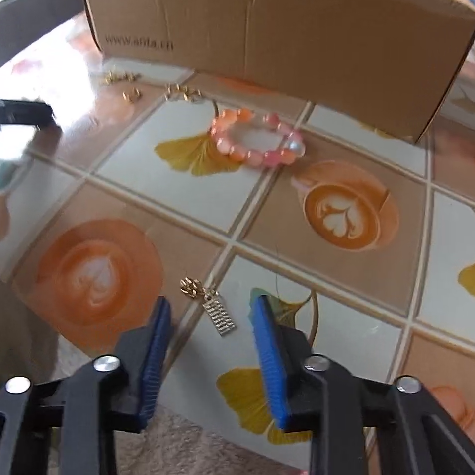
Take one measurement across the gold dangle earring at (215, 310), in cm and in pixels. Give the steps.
Actual size ~ 3.2 cm
Edge pixels: (186, 277), (233, 330)
Size in pixels = sqrt((233 - 186)**2 + (330 - 277)**2) = 71 px
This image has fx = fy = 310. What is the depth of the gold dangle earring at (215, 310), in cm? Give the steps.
Distance from the camera = focal length * actual size / size in pixels = 310 * 3.2 / 71 = 14.0 cm
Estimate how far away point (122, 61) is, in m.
0.244
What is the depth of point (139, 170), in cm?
17.4
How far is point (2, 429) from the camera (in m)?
0.051
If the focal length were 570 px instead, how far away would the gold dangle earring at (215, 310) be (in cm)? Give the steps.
Distance from the camera = focal length * actual size / size in pixels = 570 * 3.2 / 71 = 25.7 cm
